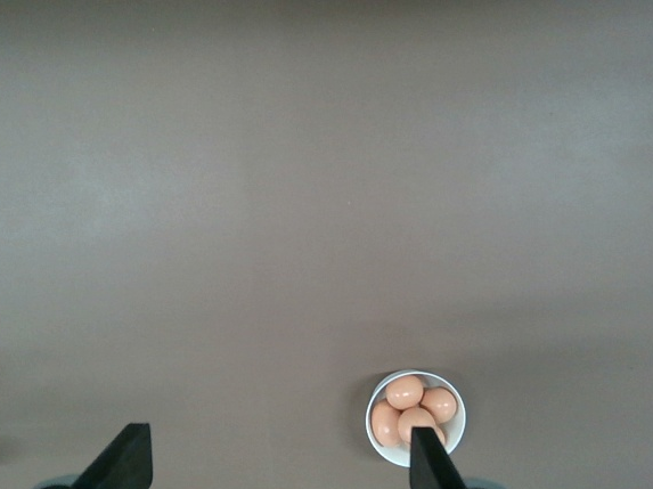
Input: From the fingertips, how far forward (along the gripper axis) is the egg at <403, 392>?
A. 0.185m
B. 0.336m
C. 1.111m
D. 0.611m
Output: B
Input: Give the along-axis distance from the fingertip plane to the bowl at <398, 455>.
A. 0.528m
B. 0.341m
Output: B
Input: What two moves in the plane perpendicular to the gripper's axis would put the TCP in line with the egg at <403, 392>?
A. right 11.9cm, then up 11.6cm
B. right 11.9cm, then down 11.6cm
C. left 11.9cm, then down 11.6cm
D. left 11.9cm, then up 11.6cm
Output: B
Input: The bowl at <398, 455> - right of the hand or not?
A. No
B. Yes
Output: B
